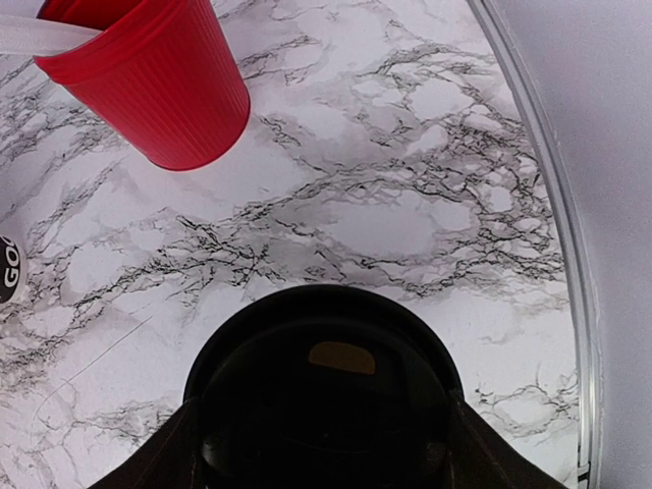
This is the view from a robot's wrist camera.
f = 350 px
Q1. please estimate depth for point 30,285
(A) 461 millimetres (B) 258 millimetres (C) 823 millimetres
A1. B

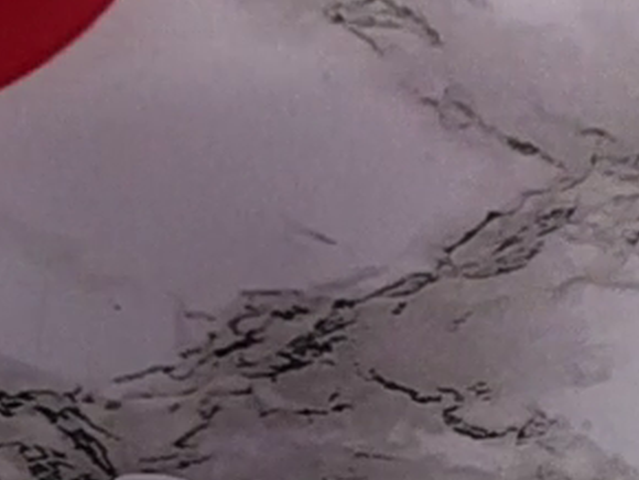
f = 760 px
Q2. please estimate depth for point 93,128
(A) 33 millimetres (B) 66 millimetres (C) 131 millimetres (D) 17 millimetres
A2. C

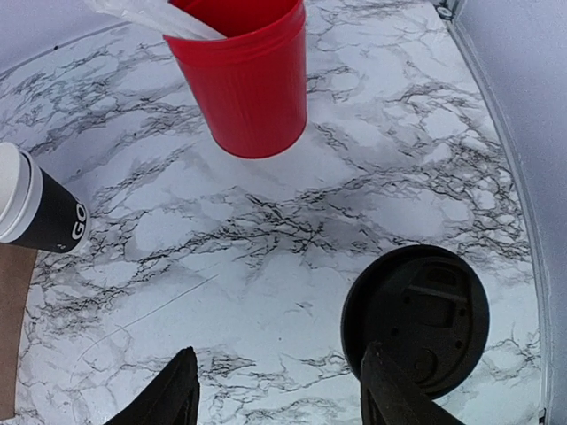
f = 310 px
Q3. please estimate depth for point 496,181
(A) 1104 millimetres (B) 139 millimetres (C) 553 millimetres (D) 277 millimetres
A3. D

